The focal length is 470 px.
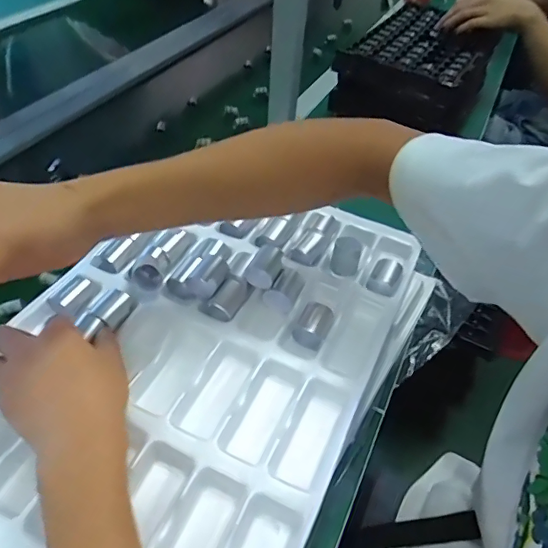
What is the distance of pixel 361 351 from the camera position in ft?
1.499

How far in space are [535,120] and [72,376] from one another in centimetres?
111.0

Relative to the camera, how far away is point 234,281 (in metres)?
0.468

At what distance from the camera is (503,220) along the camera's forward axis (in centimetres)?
32.1

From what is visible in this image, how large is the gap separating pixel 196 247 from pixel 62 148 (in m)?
0.784

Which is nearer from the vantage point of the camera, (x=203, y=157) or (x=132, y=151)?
(x=203, y=157)

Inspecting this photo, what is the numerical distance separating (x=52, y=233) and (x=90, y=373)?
0.103 metres

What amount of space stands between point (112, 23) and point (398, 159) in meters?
1.502

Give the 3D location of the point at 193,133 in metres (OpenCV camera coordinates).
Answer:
(-0.169, -0.295, 0.990)

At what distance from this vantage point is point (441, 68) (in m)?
0.749

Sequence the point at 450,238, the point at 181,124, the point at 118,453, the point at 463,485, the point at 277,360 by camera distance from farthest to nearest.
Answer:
the point at 181,124 → the point at 463,485 → the point at 277,360 → the point at 450,238 → the point at 118,453

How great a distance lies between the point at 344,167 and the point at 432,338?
0.742 ft

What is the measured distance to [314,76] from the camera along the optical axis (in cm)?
108.6

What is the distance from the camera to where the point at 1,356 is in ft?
1.173

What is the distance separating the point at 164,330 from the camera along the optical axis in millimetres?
440

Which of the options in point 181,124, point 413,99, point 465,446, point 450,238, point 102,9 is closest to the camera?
point 450,238

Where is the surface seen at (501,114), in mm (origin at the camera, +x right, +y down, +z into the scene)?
(525, -369, 1086)

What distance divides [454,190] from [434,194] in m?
0.015

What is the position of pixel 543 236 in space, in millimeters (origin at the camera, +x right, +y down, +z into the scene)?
(170, -24, 298)

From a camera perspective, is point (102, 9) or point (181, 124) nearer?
point (181, 124)

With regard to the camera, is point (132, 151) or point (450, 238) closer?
point (450, 238)

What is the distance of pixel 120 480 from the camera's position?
28.8 centimetres

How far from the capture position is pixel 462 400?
103.9 cm
